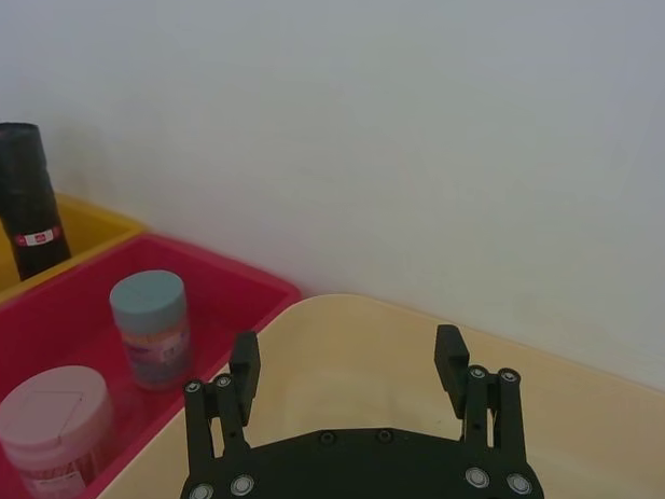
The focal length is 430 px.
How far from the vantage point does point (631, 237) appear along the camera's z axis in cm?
22.6

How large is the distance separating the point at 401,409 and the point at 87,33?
0.394 metres

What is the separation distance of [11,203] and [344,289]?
0.914 feet

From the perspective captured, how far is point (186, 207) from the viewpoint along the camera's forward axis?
0.379 m

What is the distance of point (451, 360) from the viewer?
157mm

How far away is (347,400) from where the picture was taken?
0.323m

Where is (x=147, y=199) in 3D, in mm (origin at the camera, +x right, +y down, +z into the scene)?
(-176, -47, 401)

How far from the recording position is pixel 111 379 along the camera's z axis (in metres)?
0.327

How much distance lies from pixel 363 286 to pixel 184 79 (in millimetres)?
209

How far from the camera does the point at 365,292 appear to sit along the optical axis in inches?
12.87

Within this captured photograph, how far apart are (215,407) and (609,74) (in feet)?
0.746

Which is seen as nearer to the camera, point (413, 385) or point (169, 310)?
point (169, 310)

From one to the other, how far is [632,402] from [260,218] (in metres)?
0.282

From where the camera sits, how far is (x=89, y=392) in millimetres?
220

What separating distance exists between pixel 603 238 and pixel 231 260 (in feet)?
0.896

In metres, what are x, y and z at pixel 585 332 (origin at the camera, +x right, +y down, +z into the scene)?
(0.156, 0.051, 0.260)

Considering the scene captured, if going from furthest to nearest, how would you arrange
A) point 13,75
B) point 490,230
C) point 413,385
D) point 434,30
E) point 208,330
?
point 13,75 → point 208,330 → point 413,385 → point 490,230 → point 434,30

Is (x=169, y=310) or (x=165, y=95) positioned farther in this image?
(x=165, y=95)

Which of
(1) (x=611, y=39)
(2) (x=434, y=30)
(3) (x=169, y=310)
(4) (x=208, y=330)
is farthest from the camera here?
(4) (x=208, y=330)

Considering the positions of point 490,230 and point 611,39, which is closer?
point 611,39

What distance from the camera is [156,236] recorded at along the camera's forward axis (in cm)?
39.3

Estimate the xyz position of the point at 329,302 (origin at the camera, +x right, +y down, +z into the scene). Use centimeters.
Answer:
(-0.2, 3.9, 31.5)

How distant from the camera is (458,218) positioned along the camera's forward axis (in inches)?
10.50
